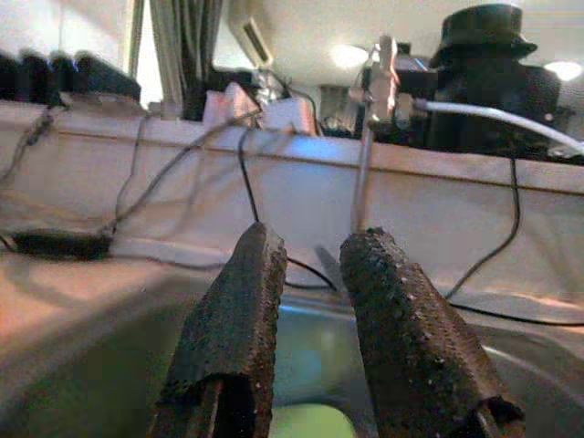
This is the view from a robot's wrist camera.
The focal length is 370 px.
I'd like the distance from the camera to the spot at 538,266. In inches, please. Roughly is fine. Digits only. 21
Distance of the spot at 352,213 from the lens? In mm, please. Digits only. 516
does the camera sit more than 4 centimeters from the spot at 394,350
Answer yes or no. Yes.
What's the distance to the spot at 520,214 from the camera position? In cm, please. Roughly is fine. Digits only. 52
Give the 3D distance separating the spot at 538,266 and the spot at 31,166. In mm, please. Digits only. 847
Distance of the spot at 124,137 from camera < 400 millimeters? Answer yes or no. No.
